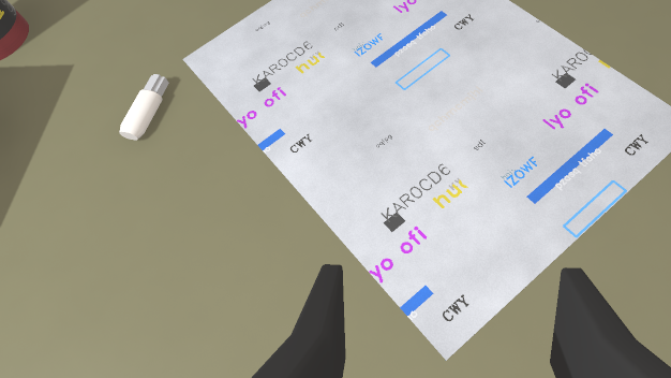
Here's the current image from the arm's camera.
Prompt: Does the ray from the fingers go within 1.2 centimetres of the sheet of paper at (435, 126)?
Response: No.

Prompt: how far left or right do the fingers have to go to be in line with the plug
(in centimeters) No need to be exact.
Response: I'd say 19 centimetres left.

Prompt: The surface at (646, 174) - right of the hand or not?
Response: Yes.

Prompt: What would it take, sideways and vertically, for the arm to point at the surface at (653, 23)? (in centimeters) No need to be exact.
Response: Jog 16 centimetres right and 4 centimetres up.

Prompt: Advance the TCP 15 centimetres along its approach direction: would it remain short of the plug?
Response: Yes.

